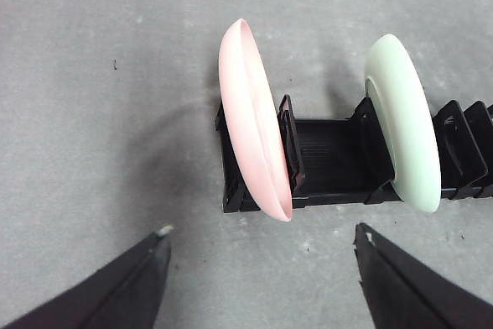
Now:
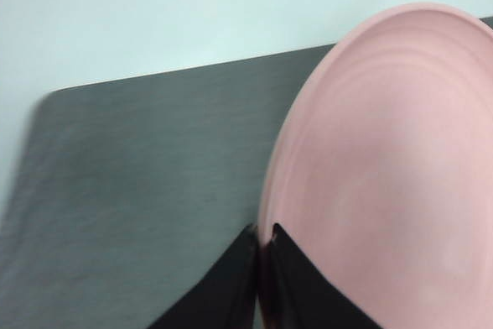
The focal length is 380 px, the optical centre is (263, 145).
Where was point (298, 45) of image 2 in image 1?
out of view
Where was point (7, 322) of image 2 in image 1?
out of view
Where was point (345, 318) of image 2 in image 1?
on the gripper
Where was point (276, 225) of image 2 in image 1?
on the gripper
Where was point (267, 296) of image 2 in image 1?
on the gripper
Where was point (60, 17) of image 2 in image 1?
out of view
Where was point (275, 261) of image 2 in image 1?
on the gripper
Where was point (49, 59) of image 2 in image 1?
out of view
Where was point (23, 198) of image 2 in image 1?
out of view
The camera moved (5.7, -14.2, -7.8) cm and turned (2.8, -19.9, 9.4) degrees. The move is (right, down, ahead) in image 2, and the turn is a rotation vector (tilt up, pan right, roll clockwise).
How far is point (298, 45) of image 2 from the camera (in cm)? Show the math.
In image 1: out of view, so can't triangulate
Depth by eye ≈ 73.3 cm
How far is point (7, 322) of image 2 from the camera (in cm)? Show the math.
In image 1: out of view, so can't triangulate
Depth by eye ≈ 53.5 cm
